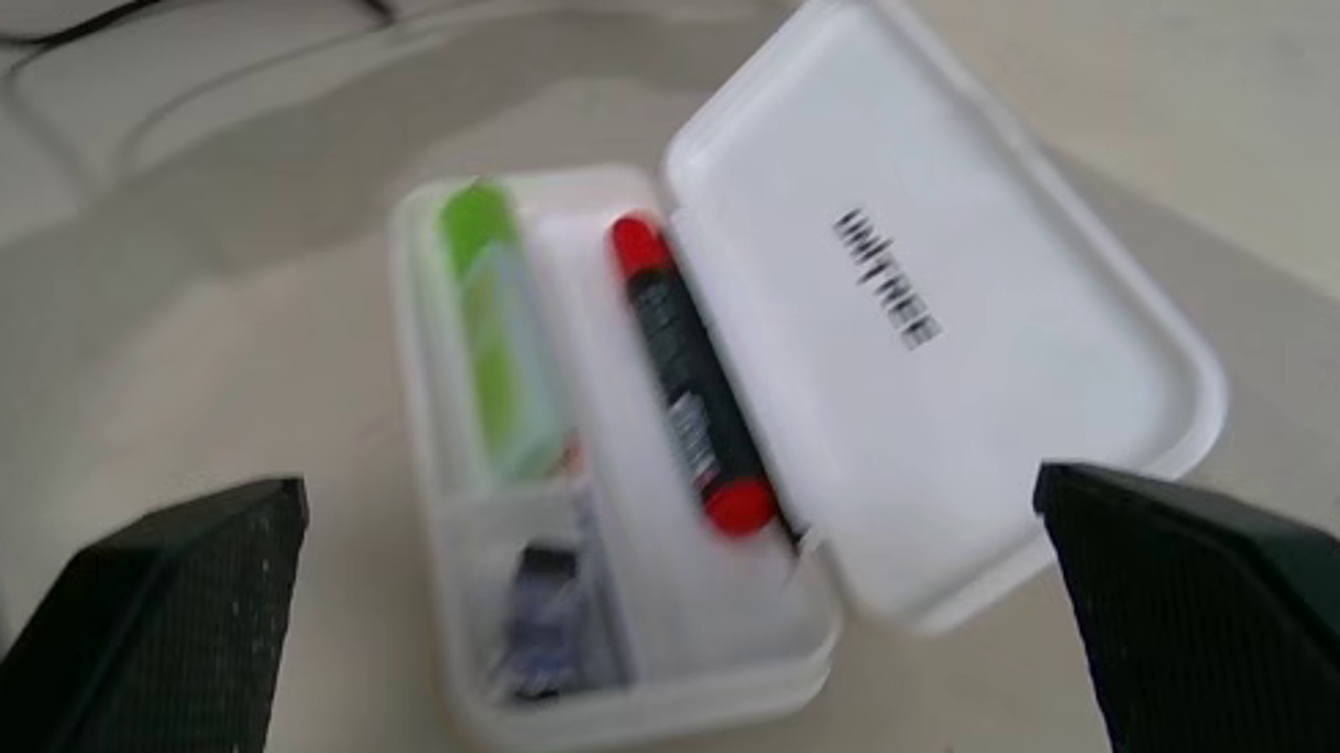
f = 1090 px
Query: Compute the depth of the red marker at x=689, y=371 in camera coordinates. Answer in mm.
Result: The red marker at x=689, y=371 sits about 276 millimeters away.
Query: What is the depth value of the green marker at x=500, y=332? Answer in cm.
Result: Maybe 28 centimeters.
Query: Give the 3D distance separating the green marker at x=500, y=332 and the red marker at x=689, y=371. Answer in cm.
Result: Close to 5 centimeters.
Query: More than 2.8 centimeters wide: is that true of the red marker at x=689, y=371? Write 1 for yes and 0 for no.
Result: 0
